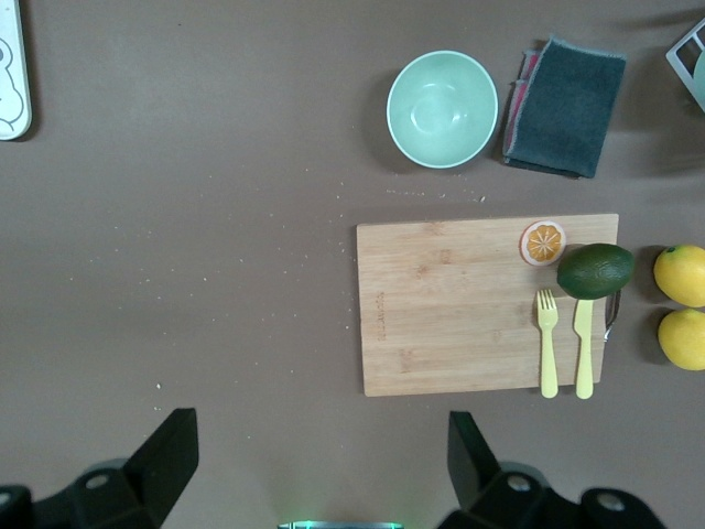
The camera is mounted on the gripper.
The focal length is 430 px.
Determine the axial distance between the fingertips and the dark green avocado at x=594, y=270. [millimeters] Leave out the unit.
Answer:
324
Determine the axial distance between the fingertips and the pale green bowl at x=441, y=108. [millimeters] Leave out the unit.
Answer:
357
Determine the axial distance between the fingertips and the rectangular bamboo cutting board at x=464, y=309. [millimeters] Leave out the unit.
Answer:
390
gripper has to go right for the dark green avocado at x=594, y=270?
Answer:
yes
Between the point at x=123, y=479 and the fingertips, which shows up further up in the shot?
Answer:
the fingertips
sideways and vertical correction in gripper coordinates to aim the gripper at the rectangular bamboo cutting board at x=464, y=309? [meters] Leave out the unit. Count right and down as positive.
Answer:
[0.157, 0.042]
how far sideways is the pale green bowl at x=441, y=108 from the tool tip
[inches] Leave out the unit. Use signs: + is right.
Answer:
4.5
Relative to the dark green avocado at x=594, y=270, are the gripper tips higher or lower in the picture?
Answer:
lower
